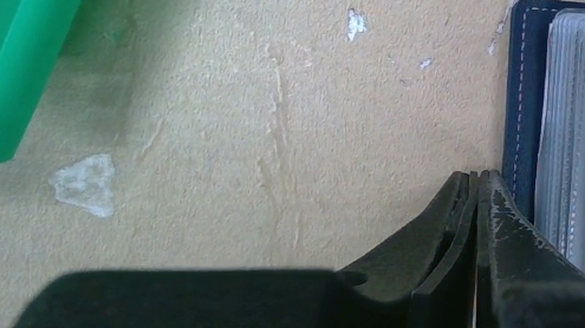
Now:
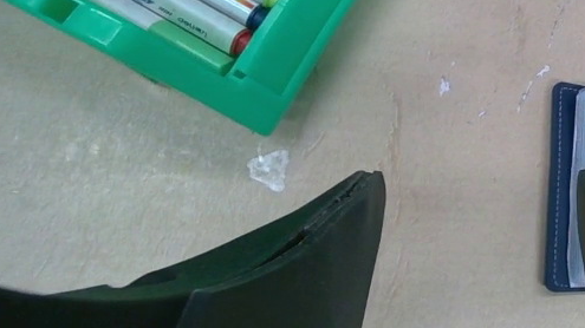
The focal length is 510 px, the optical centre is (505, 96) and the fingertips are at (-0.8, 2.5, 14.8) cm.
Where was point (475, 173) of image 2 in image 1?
[420, 163]
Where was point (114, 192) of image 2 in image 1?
out of view
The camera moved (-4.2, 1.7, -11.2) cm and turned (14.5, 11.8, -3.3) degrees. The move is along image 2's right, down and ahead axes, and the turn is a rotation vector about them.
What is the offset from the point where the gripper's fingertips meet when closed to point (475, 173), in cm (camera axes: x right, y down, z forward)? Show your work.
Match in image 1: (420, 163)
Lens distortion: small
With the camera's turn undone = (420, 163) rotated by (-14.5, -11.8, 3.3) degrees = (287, 302)
Disparity in x = 287 − 475 = -188 px
Pixels from centre = 287 − 505 = -218 px
Depth = (focal length × move right − pixels from centre × move ahead) / disparity = (510 × (-4.2) − (-218) × (-11.2)) / (-188) = (-2142 − 2441.6) / (-188) = -4583.6 / (-188) = 24.4 cm
Right of the camera = (x − centre x) × depth / focal length = (475 − 505) × 24.4 / 510 = -1.4 cm
Down from the camera = (y − centre y) × depth / focal length = (173 − 96) × 24.4 / 510 = 3.7 cm
From the fingertips = (right, down, depth) − fingertips = (-1.4, 3.7, 24.4) − (-0.8, 2.5, 14.8) = (-0.6, 1.2, 9.6) cm
If I closed now, would that point be between the fingertips? no
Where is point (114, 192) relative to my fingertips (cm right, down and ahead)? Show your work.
Match in image 1: out of view, so can't triangulate
Estimated depth ≈ 19.3 cm
Right of the camera ≈ -15.0 cm
Down from the camera ≈ 3.7 cm
From the fingertips = (right, down, depth) − fingertips = (-15.0, 3.7, 19.3) − (-0.8, 2.5, 14.8) = (-14.2, 1.2, 4.5) cm
If I closed now, would that point be between the fingertips? no
